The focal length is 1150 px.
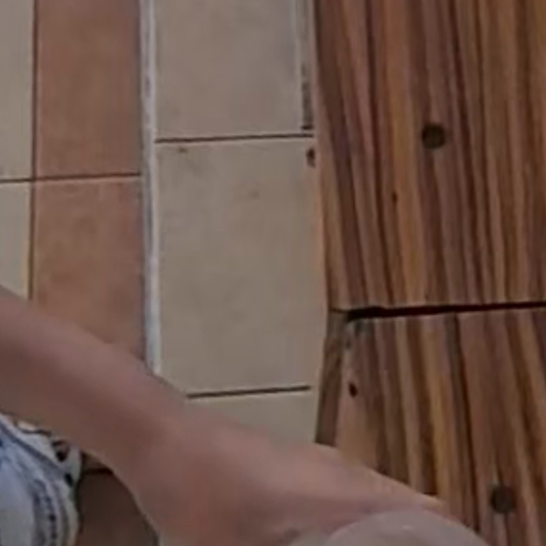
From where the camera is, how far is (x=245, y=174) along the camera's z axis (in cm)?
128.2

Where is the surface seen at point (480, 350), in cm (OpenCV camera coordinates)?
(12.1, 4.5, 66.8)

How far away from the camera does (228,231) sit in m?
1.268

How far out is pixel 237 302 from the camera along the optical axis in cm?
125.5

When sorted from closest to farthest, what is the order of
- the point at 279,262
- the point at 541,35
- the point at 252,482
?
the point at 252,482 < the point at 541,35 < the point at 279,262

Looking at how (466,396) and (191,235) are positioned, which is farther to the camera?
(191,235)

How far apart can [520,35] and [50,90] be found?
2.741 feet

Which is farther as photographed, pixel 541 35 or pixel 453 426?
pixel 541 35

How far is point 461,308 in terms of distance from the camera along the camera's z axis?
2.205ft

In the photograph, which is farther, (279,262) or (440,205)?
(279,262)

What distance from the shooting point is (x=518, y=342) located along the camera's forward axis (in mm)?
669

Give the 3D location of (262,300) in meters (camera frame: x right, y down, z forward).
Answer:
(-0.010, 0.030, 1.248)

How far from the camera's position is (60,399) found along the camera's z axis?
425 mm

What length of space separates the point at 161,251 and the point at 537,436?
696 millimetres

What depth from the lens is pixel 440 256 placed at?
680mm

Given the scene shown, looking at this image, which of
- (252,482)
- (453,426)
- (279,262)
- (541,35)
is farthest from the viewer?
(279,262)

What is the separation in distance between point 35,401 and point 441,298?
1.011 feet

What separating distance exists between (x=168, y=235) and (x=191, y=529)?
2.892 ft

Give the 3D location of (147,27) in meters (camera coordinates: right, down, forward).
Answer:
(-0.146, -0.289, 1.370)

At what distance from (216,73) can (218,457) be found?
37.66 inches

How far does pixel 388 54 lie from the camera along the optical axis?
72.4cm

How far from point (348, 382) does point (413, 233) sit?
0.322 ft

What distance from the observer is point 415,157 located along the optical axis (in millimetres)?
699
